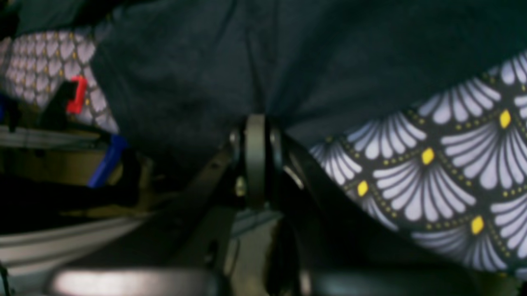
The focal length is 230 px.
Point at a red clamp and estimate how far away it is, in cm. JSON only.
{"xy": [74, 108], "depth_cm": 20.6}
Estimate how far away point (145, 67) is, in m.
0.164
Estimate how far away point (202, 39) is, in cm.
14.5
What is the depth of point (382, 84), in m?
0.100
